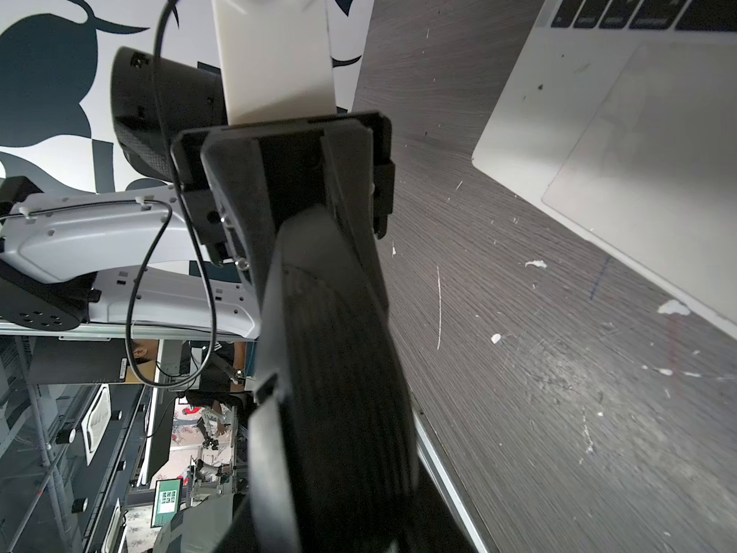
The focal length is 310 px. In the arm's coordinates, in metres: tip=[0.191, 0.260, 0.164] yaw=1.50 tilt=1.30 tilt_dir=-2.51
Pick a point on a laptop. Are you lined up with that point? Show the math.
Laptop: at (647, 129)
Where the gripper would land if lowered straight down: (642, 439)
Gap right in the picture ≈ 0.046 m
Gap up in the picture ≈ 0.137 m
Picture right, in the arm's axes = (cos(yaw), sin(yaw)) = (cos(1.50), sin(1.50)) = (0.071, 0.997)
Picture up, in the arm's axes = (-sin(yaw), cos(yaw)) = (-0.997, 0.071)
Move = gap right × picture right + gap up × picture up = 0.046 × (0.071, 0.997) + 0.137 × (-0.997, 0.071) = (-0.133, 0.056) m
Goal = tip + move = (0.191, 0.260) + (-0.133, 0.056) = (0.058, 0.316) m
Distance to move = √((-0.133)² + 0.056²) = 0.144 m
Lined up (within 0.02 m)? 0.144 ≥ 0.02, so no
